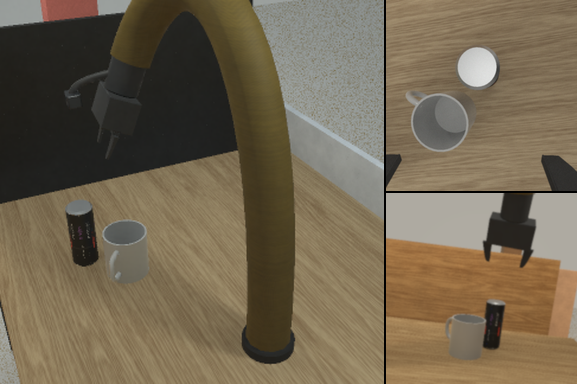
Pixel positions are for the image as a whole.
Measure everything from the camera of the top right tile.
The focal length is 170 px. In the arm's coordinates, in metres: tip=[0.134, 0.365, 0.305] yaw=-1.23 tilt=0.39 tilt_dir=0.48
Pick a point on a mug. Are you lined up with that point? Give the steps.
Mug: at (441, 119)
Spot straight below the gripper: (489, 104)
Gap right in the image: about -0.096 m
Gap up in the image: about -0.029 m
Image right, in the arm's axes = (cos(yaw), sin(yaw)) = (cos(-1.23), sin(-1.23)) = (0.334, -0.942)
Image up, in the arm's axes = (-sin(yaw), cos(yaw)) = (0.942, 0.334)
Move = gap right * image right + gap up * image up = -0.096 * (0.334, -0.942) + (-0.029) * (0.942, 0.334) = (-0.059, 0.081) m
Target = tip + move = (0.134, 0.365) + (-0.059, 0.081) = (0.075, 0.446) m
Length of the move = sqrt((-0.059)^2 + 0.081^2) = 0.100 m
Lined up (within 0.02 m)? 0.100 >= 0.02, so no
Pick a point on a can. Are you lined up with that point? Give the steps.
Can: at (477, 67)
Spot straight below the gripper: (489, 104)
Gap right in the image: about -0.008 m
Gap up in the image: about 0.059 m
Image right, in the arm's axes = (cos(yaw), sin(yaw)) = (cos(-1.23), sin(-1.23)) = (0.334, -0.942)
Image up, in the arm's axes = (-sin(yaw), cos(yaw)) = (0.942, 0.334)
Move = gap right * image right + gap up * image up = -0.008 * (0.334, -0.942) + 0.059 * (0.942, 0.334) = (0.053, 0.027) m
Target = tip + move = (0.134, 0.365) + (0.053, 0.027) = (0.187, 0.392) m
Length of the move = sqrt(0.053^2 + 0.027^2) = 0.059 m
Lined up (within 0.02 m)? 0.059 >= 0.02, so no
